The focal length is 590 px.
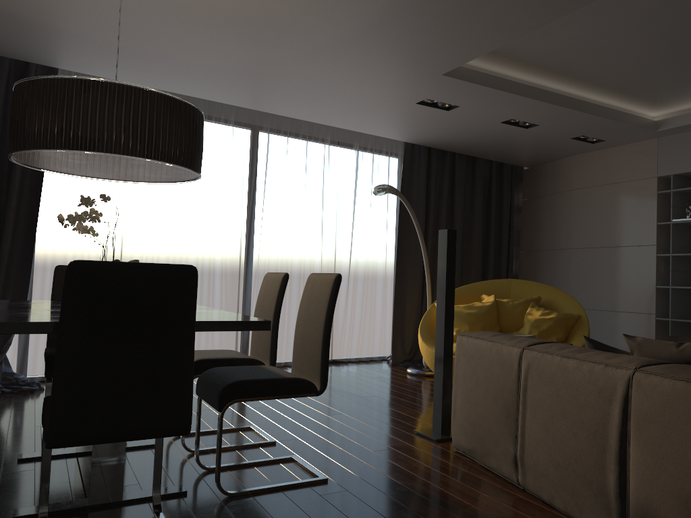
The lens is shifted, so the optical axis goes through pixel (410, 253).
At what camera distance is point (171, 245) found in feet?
18.1

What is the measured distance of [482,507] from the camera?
98.1 inches

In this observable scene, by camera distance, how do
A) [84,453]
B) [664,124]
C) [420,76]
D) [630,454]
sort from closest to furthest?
1. [630,454]
2. [84,453]
3. [420,76]
4. [664,124]

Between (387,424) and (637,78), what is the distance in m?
3.44

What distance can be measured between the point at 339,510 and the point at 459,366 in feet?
3.58

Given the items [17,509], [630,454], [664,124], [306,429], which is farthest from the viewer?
[664,124]

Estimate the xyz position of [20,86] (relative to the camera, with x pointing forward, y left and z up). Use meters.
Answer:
(2.48, 1.63, 0.69)

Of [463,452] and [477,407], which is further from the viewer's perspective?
[463,452]

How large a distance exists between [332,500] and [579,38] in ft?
11.2

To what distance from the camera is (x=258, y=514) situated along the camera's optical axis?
2.33 meters

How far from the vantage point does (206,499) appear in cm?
247

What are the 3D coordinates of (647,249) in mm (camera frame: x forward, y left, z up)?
(6095, -2430, 33)

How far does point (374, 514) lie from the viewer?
93.6 inches

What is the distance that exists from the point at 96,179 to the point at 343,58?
1886 mm

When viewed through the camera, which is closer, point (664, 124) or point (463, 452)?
point (463, 452)

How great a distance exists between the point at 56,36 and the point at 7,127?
3.79ft

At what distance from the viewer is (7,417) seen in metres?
3.72

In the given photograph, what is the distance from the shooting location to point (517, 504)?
8.34 feet

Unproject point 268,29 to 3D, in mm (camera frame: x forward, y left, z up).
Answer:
(3755, 900, 1416)

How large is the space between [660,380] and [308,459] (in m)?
1.87

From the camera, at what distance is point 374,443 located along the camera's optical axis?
3.42m

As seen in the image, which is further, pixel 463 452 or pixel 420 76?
pixel 420 76

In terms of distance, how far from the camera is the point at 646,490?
1.96 metres
